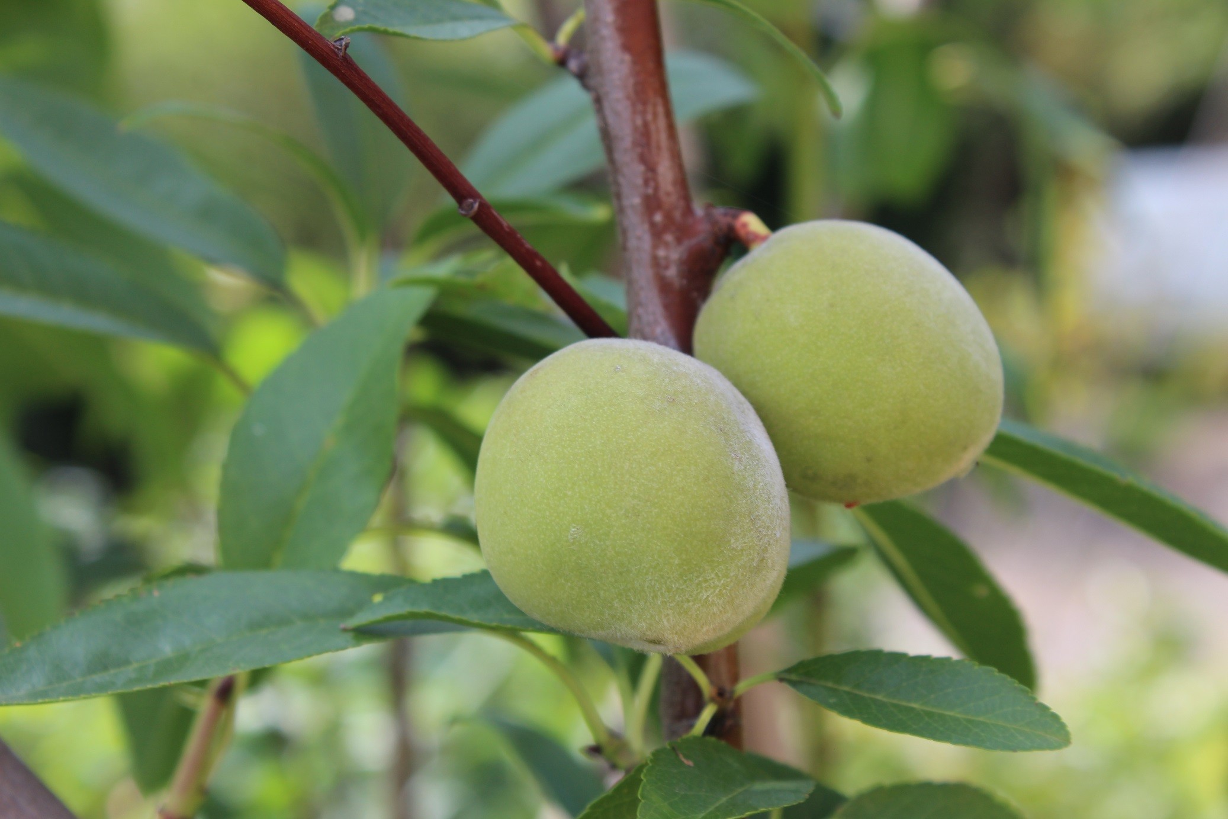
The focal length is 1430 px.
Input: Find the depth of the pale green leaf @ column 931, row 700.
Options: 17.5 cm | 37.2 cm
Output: 17.5 cm
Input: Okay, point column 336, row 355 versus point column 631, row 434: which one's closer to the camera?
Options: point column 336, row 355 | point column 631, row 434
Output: point column 631, row 434
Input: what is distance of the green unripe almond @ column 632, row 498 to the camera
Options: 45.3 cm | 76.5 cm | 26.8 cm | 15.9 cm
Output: 15.9 cm
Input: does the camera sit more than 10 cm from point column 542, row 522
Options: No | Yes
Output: Yes
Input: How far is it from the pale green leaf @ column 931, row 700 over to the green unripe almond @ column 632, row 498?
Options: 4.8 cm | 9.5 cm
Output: 4.8 cm
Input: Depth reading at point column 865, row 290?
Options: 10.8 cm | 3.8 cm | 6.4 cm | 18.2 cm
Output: 18.2 cm
